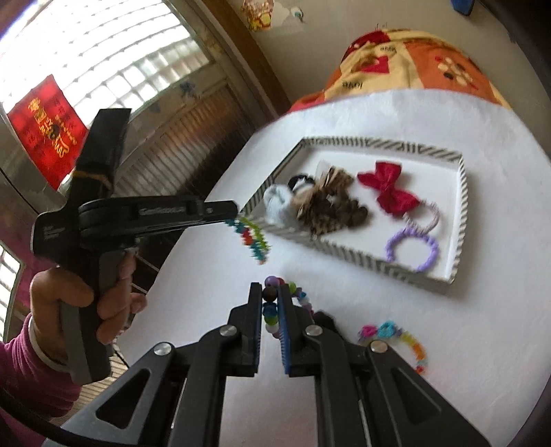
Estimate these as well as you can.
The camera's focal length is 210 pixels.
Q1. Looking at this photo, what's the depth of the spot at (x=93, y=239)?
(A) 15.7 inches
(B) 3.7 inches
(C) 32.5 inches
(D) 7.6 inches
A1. (B)

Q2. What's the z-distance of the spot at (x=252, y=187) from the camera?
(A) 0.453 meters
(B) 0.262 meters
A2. (A)

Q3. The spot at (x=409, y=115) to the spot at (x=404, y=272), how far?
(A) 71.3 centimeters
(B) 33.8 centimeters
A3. (B)

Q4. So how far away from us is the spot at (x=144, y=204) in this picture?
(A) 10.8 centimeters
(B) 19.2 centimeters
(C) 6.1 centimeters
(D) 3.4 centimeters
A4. (A)

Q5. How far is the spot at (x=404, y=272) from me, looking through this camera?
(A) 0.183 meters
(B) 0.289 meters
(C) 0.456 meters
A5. (A)

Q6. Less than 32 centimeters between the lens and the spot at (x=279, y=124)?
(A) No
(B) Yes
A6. (A)

